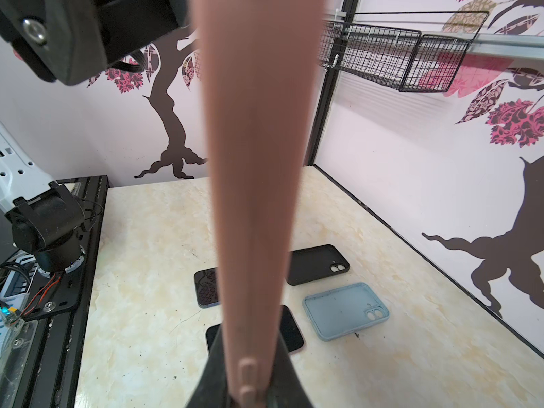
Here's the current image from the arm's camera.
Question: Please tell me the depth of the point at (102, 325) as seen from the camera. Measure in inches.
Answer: 13.3

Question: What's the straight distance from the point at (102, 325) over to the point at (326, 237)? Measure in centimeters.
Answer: 48.6

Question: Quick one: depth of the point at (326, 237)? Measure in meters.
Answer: 0.597

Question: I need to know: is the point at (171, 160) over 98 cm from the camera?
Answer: no

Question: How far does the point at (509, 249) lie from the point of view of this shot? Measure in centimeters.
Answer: 51.3

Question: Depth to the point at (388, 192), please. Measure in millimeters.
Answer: 706

